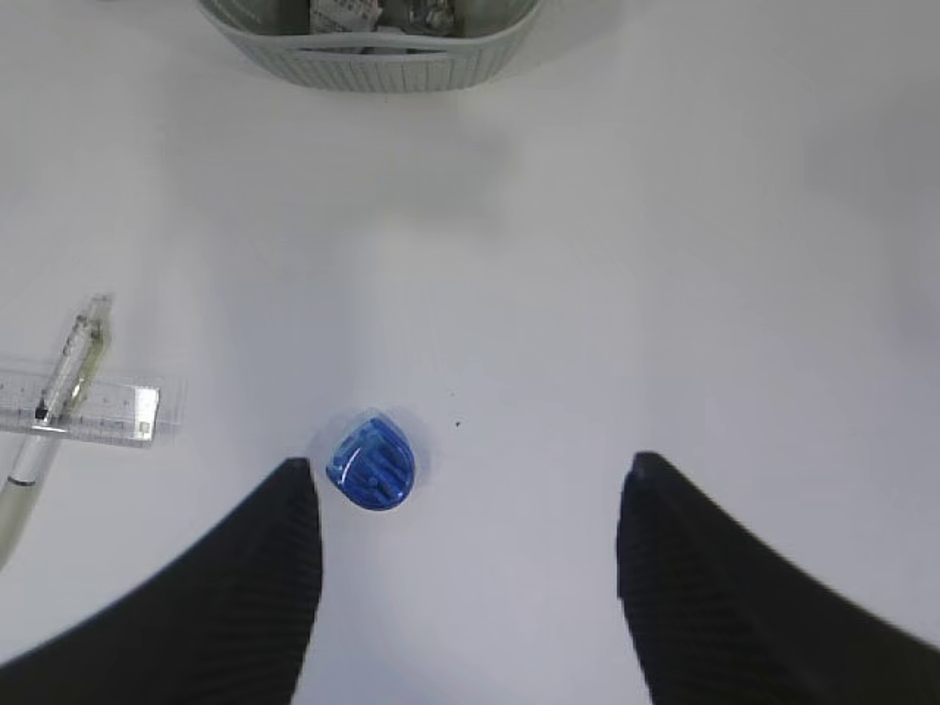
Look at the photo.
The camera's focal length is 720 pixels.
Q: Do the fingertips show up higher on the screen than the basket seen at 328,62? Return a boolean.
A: False
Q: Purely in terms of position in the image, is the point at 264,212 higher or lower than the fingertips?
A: Higher
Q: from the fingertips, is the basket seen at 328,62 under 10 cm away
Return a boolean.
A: False
